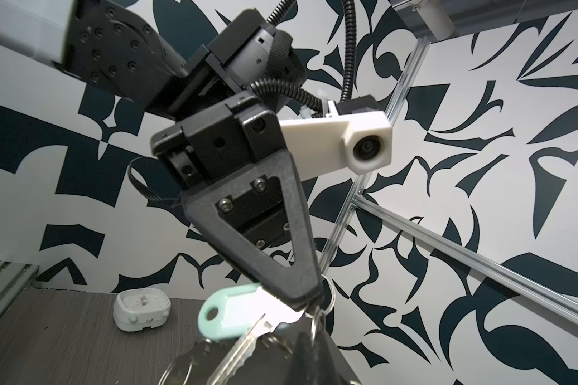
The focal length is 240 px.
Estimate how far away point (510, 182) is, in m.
0.52
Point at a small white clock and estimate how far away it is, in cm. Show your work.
Position in the image: (141, 305)
Edges: (138, 288), (144, 327)
Size in the image = √((144 - 138)² + (327 - 288)²) = 39 px
True size ≈ 8.6 cm
Depth = focal length · true size / size in the image = 240 · 8.6 / 39 = 52.9 cm
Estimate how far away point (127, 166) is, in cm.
54.4
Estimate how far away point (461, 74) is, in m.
0.68
